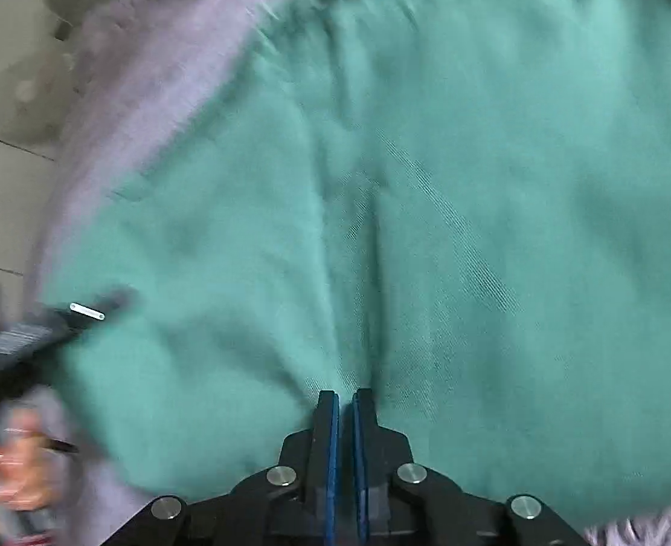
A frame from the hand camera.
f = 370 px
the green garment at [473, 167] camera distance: 134 millimetres.
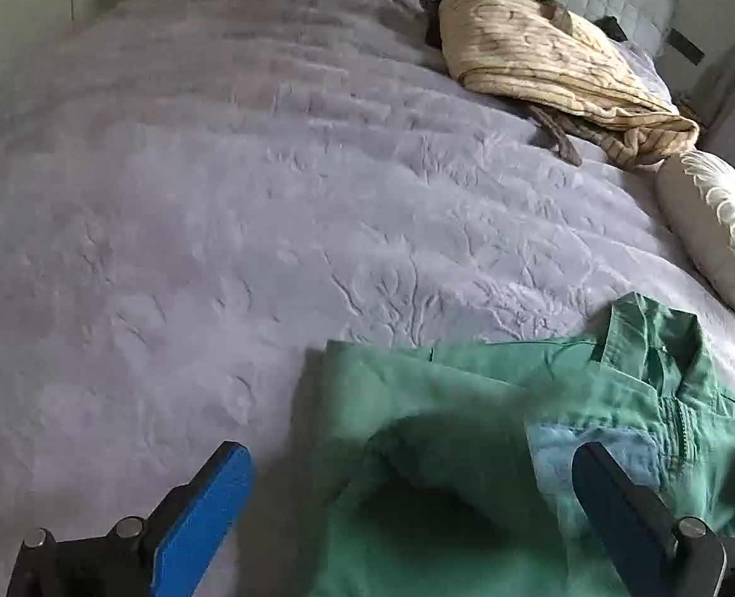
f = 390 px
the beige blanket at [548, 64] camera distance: 484 millimetres.
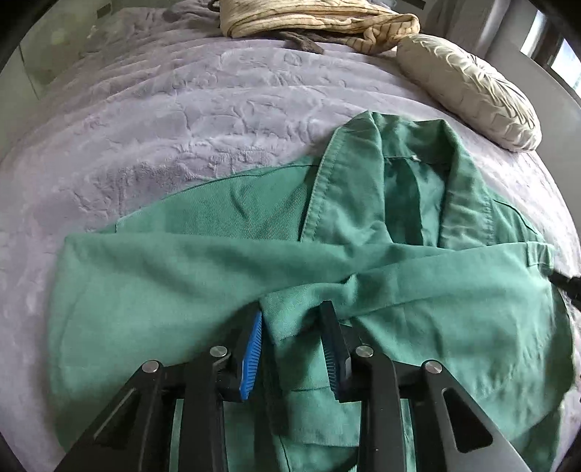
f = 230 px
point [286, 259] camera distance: 113 millimetres.
